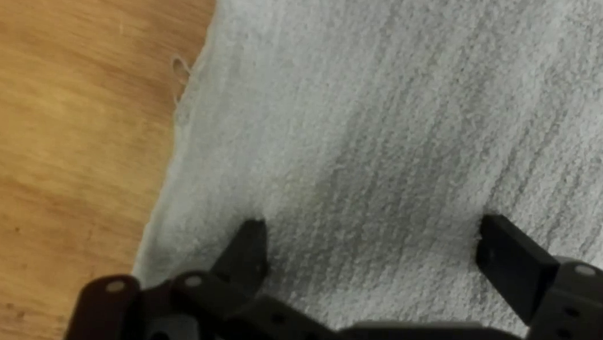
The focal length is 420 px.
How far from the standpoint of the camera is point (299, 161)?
0.482 ft

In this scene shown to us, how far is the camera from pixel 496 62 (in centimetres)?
15.0

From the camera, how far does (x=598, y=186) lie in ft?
0.521

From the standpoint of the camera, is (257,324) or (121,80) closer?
(257,324)

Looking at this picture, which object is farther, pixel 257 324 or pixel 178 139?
pixel 178 139

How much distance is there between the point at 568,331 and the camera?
0.087 m

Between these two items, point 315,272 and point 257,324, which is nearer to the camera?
point 257,324

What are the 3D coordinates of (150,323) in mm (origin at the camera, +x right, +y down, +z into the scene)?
(-34, 34, 92)

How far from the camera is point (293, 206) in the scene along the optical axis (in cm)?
15.0

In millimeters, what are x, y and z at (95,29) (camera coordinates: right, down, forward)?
(-69, -47, 138)

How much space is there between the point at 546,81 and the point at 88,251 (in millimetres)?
176

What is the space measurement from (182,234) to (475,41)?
0.123 metres

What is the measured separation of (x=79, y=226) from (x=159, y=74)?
0.062m

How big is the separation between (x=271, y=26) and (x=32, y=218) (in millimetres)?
107

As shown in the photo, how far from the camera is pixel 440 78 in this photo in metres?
0.149

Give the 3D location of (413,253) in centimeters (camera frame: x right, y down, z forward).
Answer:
(4.1, 3.1, 15.6)

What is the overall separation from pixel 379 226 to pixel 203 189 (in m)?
0.065

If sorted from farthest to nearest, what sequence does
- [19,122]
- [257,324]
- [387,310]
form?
[387,310], [19,122], [257,324]

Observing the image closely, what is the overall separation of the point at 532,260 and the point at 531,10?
8.6cm

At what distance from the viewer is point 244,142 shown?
0.474ft

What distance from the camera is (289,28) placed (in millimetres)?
141

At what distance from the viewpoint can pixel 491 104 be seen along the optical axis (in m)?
0.152

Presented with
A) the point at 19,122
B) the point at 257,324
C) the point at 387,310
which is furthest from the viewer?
the point at 387,310
